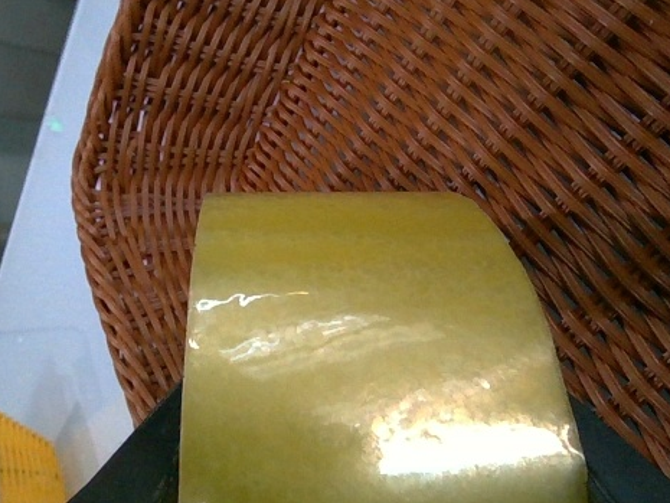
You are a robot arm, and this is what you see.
Input: For this image, is the camera closer to the tape at (371, 372) or not, when compared with the basket at (507, 69)? Answer yes or no.
Output: yes
Input: How far back from the lens is the spot at (613, 118)?
Output: 13.2 centimeters
Input: Could you estimate how far the spot at (435, 117) is from the camera?
Output: 16.7 centimeters
Input: How far is the spot at (376, 469) from where the picture was taken?
Output: 6.9 centimeters
Input: Check whether the spot at (513, 414) lies at a greater depth than the spot at (123, 229). Answer yes or no.
Output: no
Input: What depth would a depth sensor at the camera report for the spot at (371, 117)?
Output: 18.6 centimeters
Input: Please tell me the depth of the spot at (641, 265) as seen from the camera.
Output: 12.6 centimeters
